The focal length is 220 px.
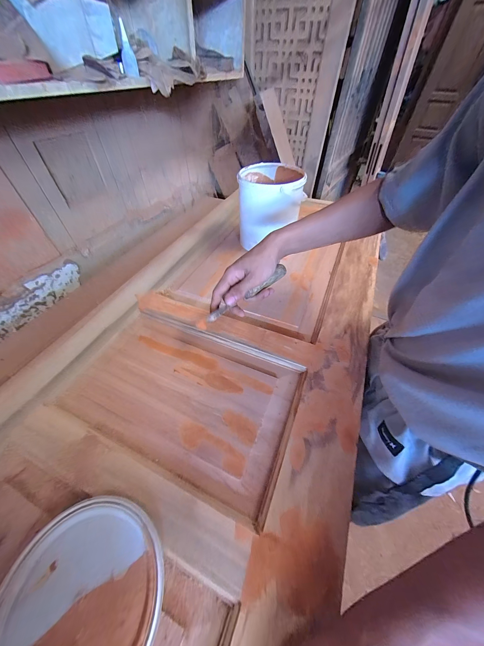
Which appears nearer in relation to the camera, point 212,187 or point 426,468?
point 426,468

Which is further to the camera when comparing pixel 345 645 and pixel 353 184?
pixel 353 184

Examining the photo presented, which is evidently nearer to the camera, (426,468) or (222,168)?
(426,468)

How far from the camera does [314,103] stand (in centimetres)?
118.3

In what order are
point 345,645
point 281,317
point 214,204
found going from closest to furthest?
1. point 345,645
2. point 281,317
3. point 214,204

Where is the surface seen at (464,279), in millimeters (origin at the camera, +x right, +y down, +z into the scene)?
(210, -41, 209)

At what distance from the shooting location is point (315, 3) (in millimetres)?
950

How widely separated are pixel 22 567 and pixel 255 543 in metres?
0.27

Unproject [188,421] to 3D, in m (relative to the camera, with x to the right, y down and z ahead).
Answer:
(-0.089, 0.163, 0.367)

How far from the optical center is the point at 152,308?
0.53 metres

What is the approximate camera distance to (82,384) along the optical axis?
0.41 m

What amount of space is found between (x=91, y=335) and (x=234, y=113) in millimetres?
1438

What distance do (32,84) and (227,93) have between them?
1.07 metres

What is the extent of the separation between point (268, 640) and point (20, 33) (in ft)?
3.33

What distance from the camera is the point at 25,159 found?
2.118 feet

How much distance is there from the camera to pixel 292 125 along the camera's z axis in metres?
1.24

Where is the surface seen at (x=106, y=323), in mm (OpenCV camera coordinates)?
(-305, 1, 499)

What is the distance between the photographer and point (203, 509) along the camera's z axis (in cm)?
28.9

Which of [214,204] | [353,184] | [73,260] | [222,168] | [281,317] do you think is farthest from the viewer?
[353,184]

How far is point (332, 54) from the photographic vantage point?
42.27 inches

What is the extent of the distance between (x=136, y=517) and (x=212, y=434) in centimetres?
13.2

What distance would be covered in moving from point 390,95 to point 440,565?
2.24 meters

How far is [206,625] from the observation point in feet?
0.78
